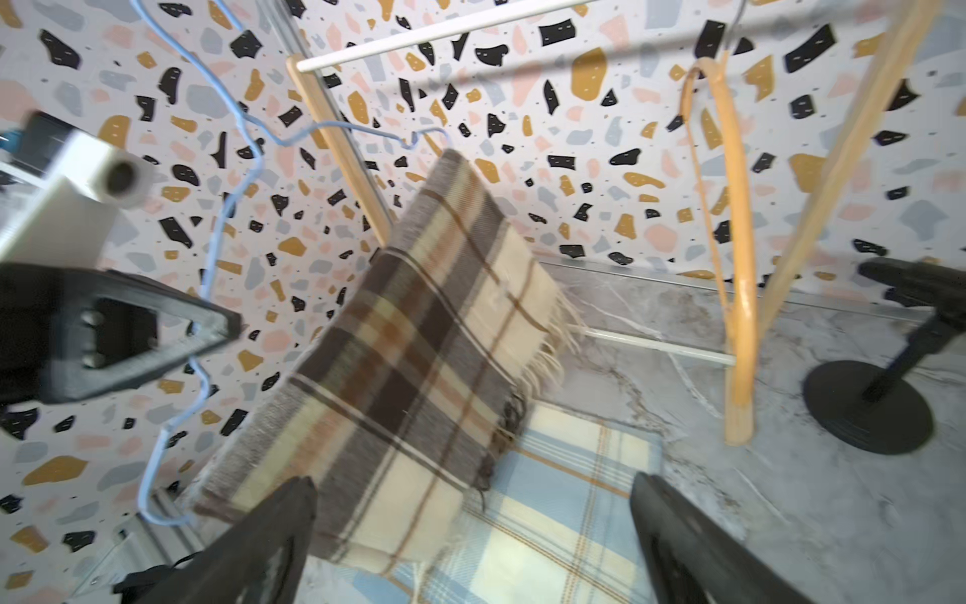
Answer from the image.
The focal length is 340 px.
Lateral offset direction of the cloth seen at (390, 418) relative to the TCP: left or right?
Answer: left
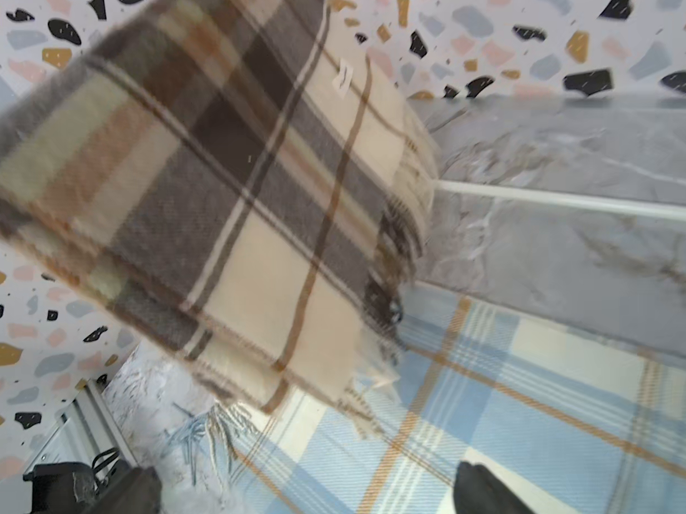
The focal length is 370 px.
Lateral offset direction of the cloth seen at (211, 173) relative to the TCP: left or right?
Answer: left
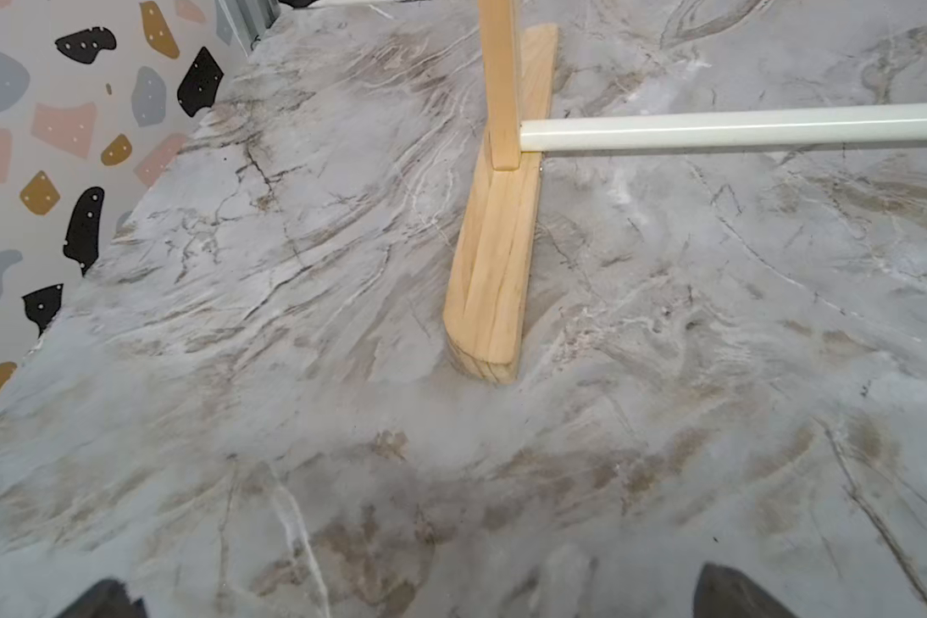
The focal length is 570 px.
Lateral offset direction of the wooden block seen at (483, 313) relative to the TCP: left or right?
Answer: right
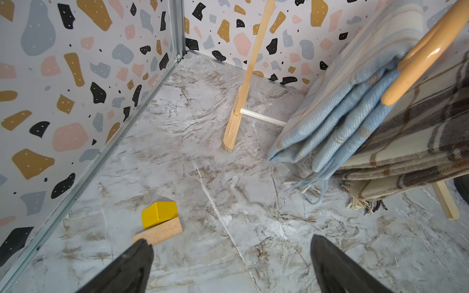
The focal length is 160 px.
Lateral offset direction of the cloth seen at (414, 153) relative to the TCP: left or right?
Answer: right
